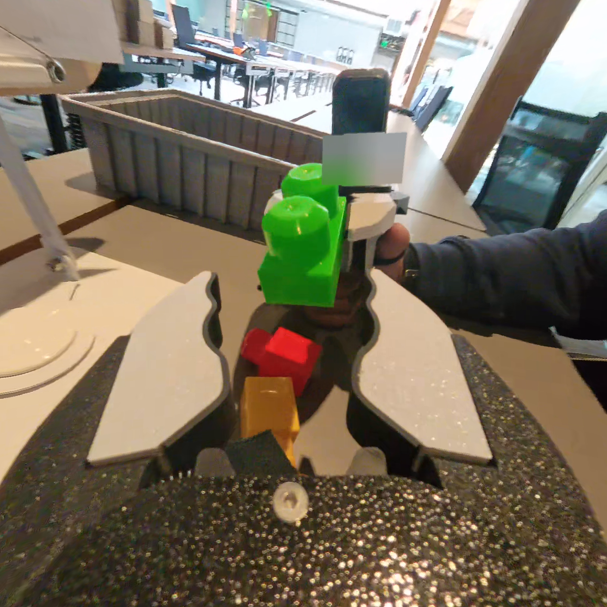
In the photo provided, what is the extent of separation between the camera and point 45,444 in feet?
0.20

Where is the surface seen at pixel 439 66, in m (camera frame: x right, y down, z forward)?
(2.215, -3.900, 4.944)

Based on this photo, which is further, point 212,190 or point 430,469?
point 212,190

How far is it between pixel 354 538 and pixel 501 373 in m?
0.33

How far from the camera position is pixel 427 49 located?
4580 millimetres

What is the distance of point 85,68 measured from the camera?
221 millimetres

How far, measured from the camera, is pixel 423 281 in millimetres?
339

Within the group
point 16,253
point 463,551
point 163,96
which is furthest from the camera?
point 163,96

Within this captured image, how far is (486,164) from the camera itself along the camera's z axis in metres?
2.72

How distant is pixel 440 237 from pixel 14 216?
0.62 meters

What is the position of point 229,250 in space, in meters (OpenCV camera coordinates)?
(-0.091, -0.065, 0.364)

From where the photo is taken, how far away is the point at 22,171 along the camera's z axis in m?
0.21

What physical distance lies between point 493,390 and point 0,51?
0.28m

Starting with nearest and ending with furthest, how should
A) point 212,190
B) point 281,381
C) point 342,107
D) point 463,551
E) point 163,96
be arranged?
point 463,551
point 281,381
point 342,107
point 212,190
point 163,96

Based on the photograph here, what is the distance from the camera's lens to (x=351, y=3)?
4.81 metres

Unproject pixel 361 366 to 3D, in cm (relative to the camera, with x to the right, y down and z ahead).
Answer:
(1.5, 1.6, 8.0)

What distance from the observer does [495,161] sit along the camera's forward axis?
1.20 meters

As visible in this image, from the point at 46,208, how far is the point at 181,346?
0.23m

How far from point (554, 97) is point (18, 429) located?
489.0cm

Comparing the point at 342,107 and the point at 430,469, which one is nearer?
the point at 430,469

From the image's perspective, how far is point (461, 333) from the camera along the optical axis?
353 mm

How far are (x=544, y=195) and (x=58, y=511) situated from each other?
1244 mm

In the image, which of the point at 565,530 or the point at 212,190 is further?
the point at 212,190
